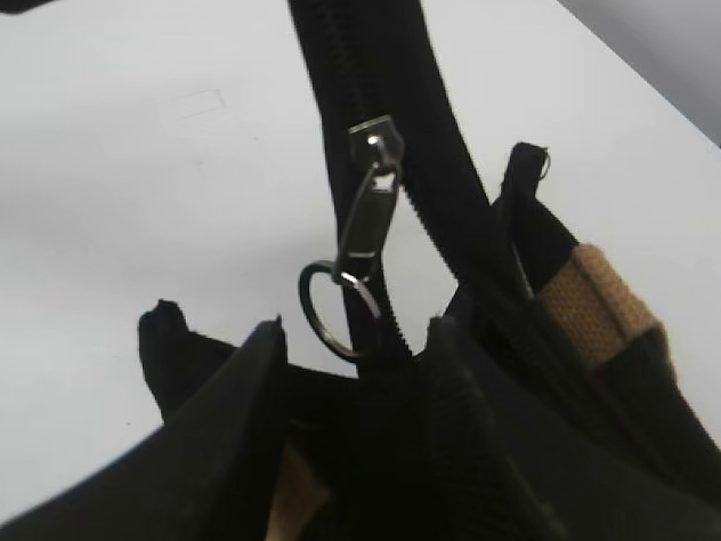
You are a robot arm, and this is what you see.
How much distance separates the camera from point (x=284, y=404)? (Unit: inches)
4.6 in
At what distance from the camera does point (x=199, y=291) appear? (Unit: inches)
13.7 in
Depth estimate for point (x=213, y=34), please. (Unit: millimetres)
497 mm
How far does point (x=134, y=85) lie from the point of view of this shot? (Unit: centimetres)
46.6 cm
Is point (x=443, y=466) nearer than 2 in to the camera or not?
No
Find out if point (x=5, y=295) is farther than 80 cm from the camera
No
